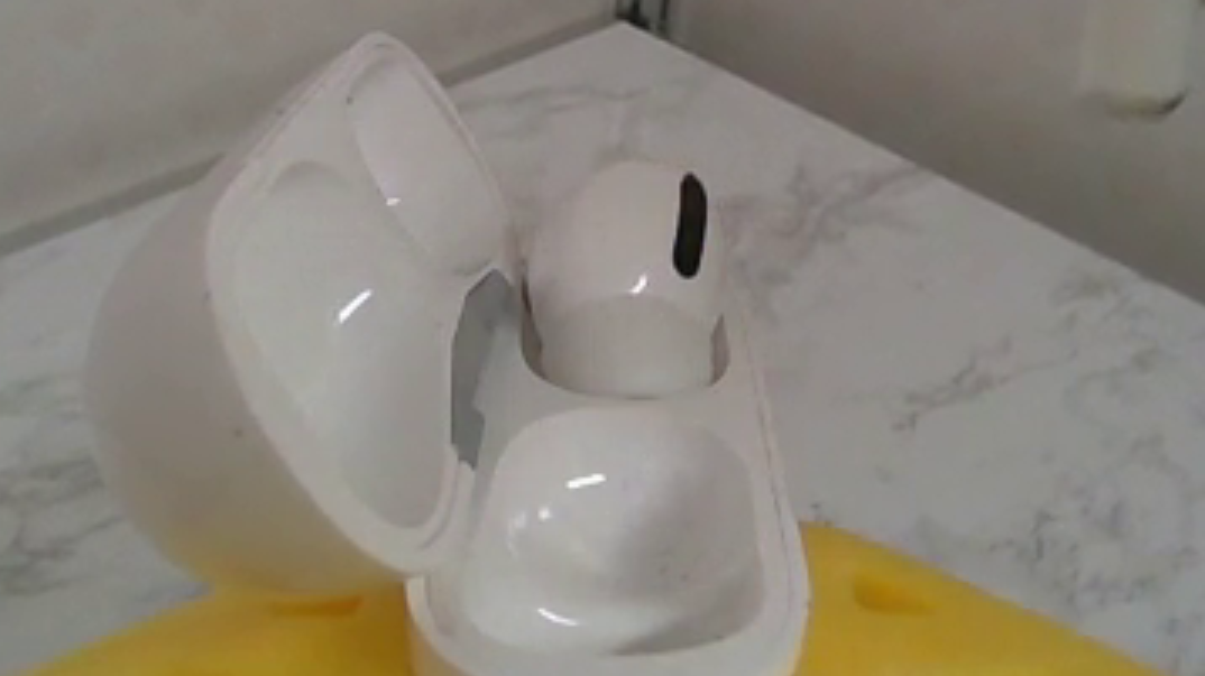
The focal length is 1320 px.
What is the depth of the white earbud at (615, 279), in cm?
9.7
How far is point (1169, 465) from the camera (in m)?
0.554
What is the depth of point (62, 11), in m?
0.610
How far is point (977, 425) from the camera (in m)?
0.565
